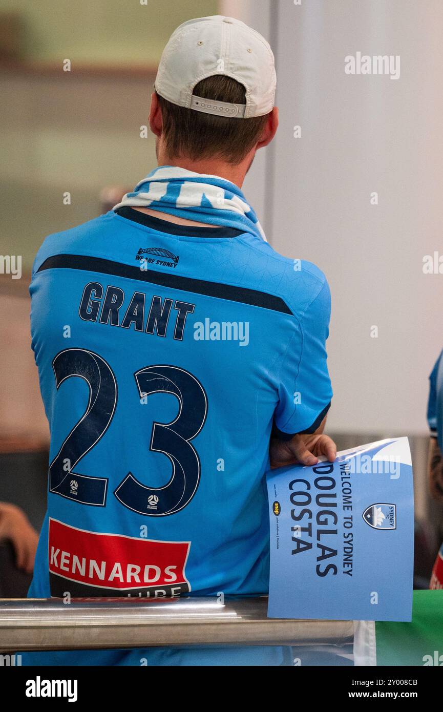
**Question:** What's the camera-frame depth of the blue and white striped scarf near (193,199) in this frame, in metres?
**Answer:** 1.70 m

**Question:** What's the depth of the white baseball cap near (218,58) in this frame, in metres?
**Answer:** 1.73 m

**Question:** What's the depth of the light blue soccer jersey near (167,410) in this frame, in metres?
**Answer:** 1.67 m

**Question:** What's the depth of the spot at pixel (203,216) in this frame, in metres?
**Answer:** 1.71 m

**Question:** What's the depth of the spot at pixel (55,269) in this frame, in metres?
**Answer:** 1.72 m

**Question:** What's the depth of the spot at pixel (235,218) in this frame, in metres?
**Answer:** 1.72 m

